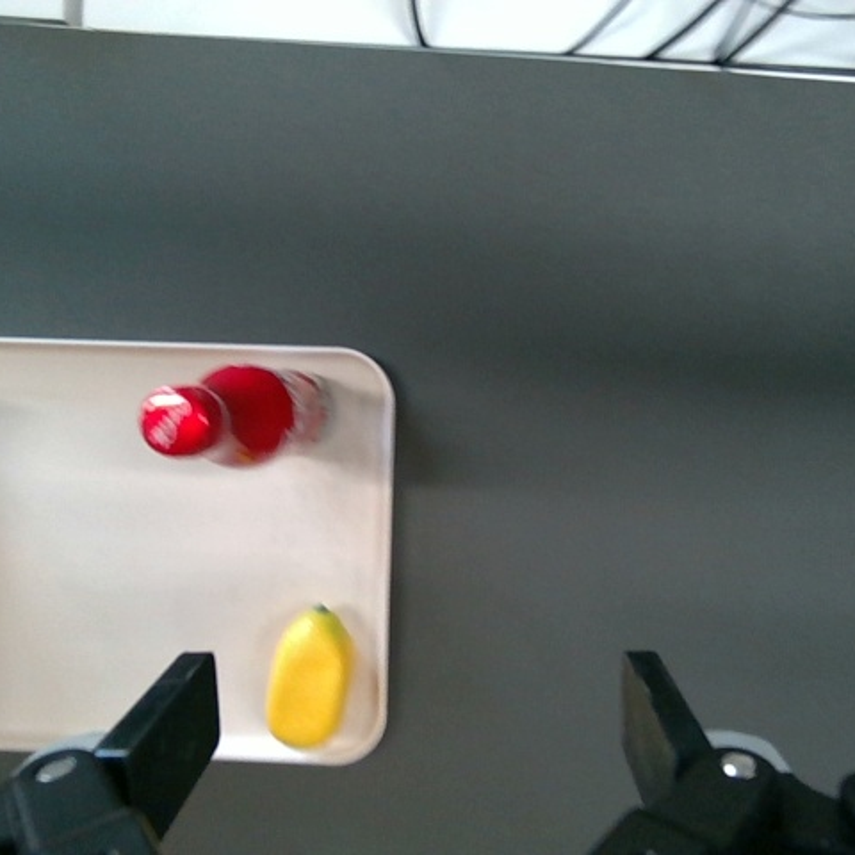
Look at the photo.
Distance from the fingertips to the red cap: 15.3 cm.
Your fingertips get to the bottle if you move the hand 8.3 cm to the left, 4.0 cm up and 15.3 cm forward.
